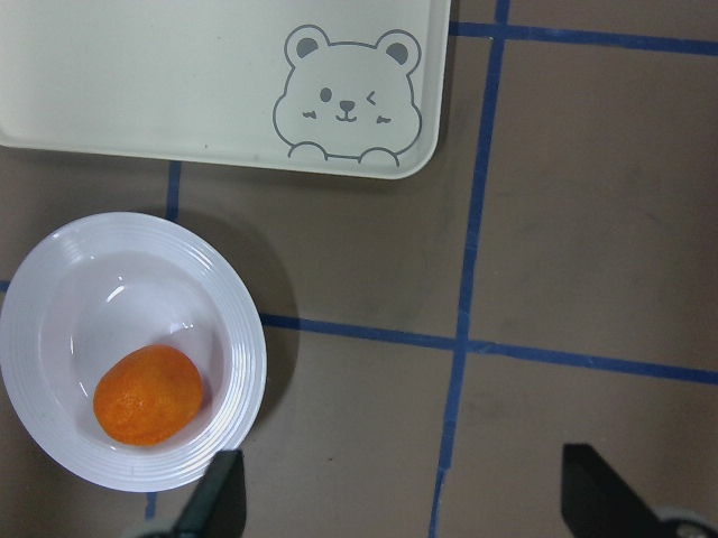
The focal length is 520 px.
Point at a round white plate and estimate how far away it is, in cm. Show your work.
Location: (118, 283)
Endpoints: (132, 213), (132, 490)
Size in pixels = 490 - 213 = 277 px
Actual size: about 22.5 cm
Depth = focal length * actual size / size in pixels = 520 * 22.5 / 277 = 42.2 cm
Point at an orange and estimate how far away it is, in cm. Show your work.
Location: (148, 397)
Endpoints: (123, 359), (173, 433)
Size in pixels = sqrt((173 - 123)^2 + (433 - 359)^2) = 89 px
Actual size: about 6.9 cm
Depth = focal length * actual size / size in pixels = 520 * 6.9 / 89 = 40.3 cm
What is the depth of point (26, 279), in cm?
41.3
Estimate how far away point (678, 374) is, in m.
0.40
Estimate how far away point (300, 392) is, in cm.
43.1
